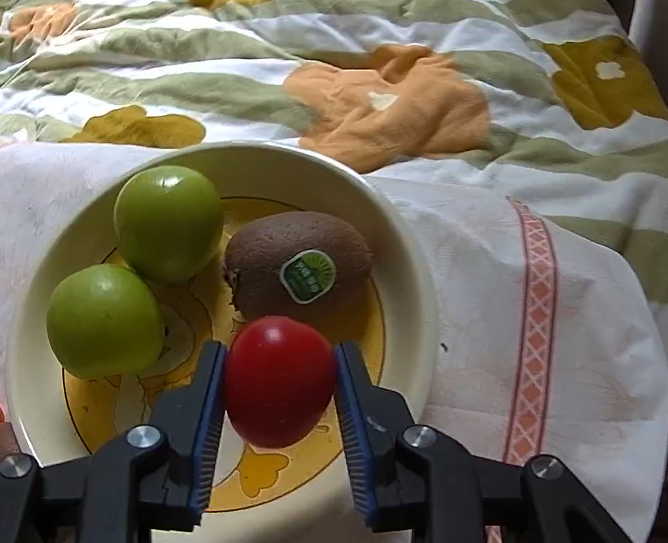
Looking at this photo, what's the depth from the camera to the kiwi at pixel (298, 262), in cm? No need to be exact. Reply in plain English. The camera sees the kiwi at pixel (298, 262) at a depth of 16 centimetres.
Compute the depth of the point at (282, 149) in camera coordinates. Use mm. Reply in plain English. The point at (282, 149) has a depth from the camera of 209 millimetres.
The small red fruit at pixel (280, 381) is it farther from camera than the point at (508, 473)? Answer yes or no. yes
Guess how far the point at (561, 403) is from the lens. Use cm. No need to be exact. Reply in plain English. The point at (561, 403) appears at a camera distance of 17 centimetres.
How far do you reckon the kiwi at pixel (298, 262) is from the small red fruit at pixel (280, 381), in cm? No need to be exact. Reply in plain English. The kiwi at pixel (298, 262) and the small red fruit at pixel (280, 381) are 7 centimetres apart.
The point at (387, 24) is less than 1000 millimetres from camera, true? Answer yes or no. yes
